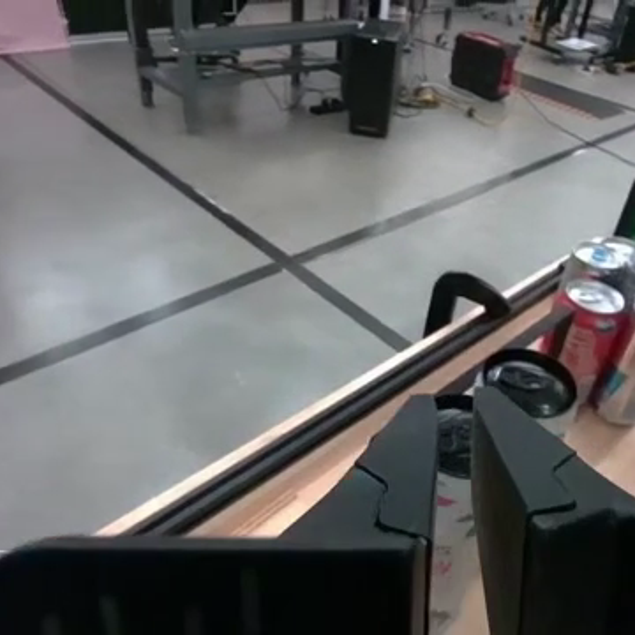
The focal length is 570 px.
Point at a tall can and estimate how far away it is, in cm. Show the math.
Pixel: (579, 344)
Opposite edges: (555, 329), (612, 350)
Apparent span = √((612 - 555)² + (350 - 329)²) = 61 px
True span ≈ 5.6 cm
Depth = focal length · true span / apparent span = 570 · 5.6 / 61 = 52.3 cm
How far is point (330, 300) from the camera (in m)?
2.161
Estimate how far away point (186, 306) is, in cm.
202.6
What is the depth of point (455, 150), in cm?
356.6
